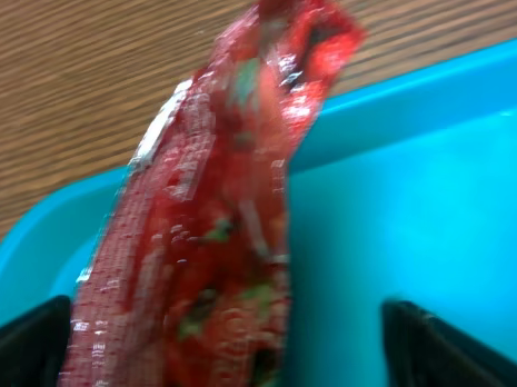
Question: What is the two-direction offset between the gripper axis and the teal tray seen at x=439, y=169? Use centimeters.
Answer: Right 6.2 cm and up 3.0 cm.

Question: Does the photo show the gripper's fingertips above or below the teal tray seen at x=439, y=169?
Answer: Below.

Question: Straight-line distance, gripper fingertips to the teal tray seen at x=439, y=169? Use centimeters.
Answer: 7.4 cm.

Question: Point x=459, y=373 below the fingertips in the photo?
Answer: Yes.

